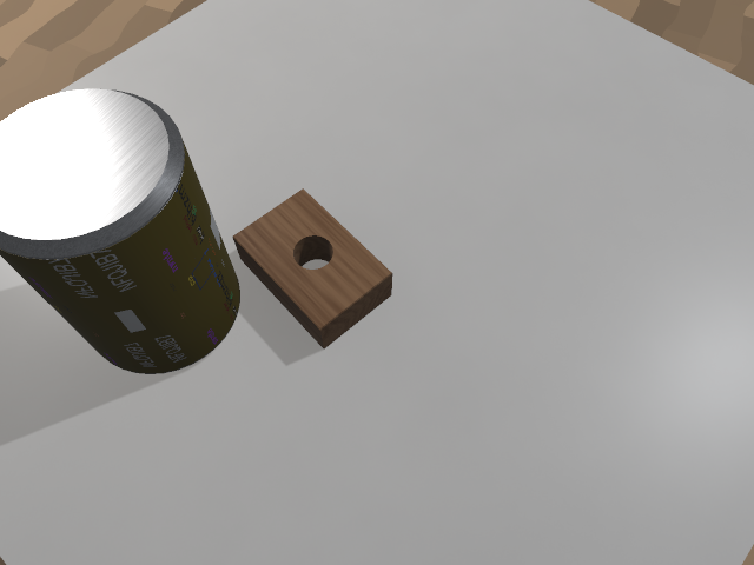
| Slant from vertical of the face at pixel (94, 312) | 0 degrees |
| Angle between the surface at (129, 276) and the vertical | 0 degrees |
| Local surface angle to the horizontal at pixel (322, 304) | 0 degrees |
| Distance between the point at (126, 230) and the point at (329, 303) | 0.105 m |
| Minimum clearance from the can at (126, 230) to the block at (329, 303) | 0.006 m |
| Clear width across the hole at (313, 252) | 0.019 m |
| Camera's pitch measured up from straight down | 29 degrees |
